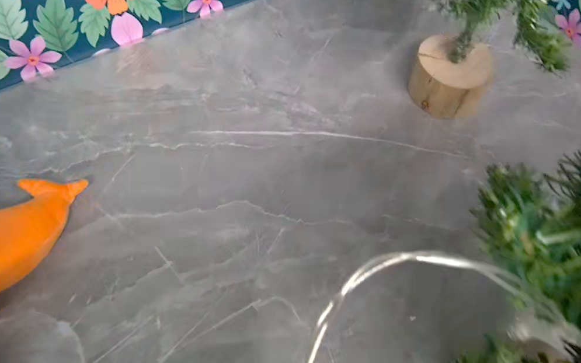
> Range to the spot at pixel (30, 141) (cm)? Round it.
47
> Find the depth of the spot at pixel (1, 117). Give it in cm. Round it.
49
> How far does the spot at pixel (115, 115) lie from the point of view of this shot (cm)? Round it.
49
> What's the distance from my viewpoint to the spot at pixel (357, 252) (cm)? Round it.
40
